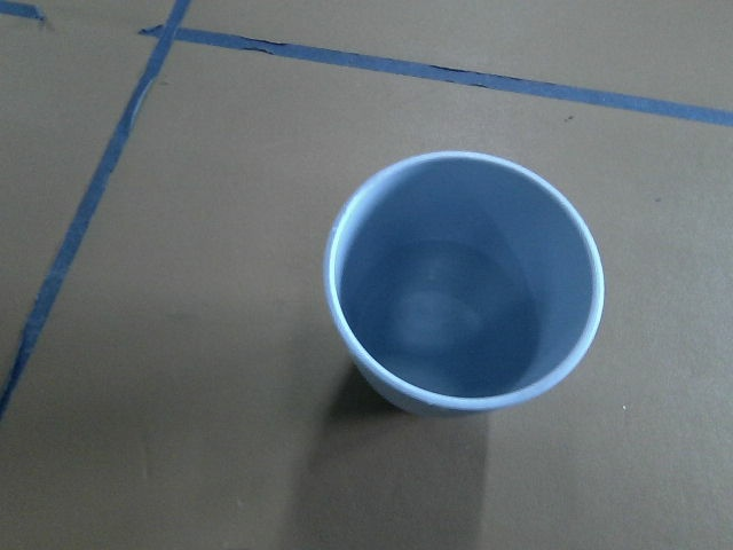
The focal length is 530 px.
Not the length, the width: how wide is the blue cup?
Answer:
3.1 inches
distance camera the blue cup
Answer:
8.8 inches
